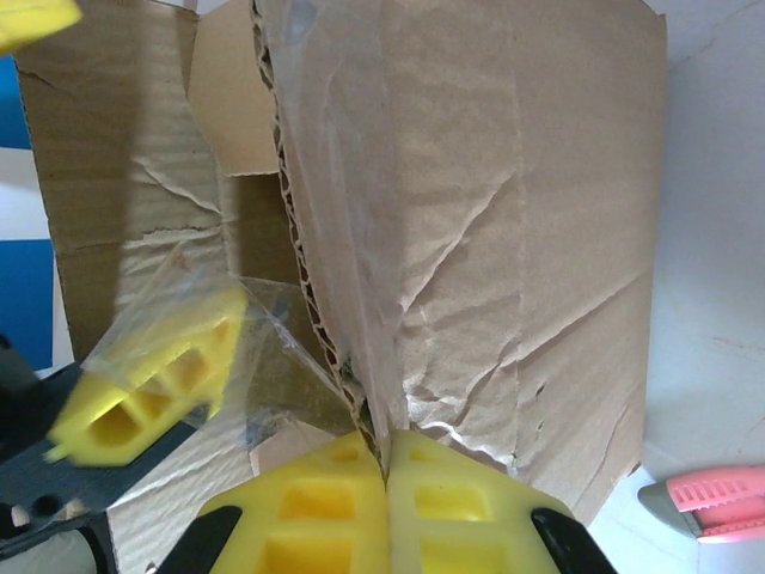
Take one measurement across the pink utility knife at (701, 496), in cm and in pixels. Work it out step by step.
Actual span ≈ 3.6 cm
Endpoints: (701, 471), (701, 541)
Apparent span = 541 − 471 = 70 px
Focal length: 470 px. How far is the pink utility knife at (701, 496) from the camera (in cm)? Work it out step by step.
Distance from the camera = focal length × actual span / apparent span = 470 × 3.6 / 70 = 24.2 cm
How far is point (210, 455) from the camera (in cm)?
19.8
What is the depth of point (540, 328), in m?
0.152
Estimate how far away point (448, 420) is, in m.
0.116
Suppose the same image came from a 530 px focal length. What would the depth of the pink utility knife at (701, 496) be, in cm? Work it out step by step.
Distance from the camera = focal length × actual span / apparent span = 530 × 3.6 / 70 = 27.3 cm
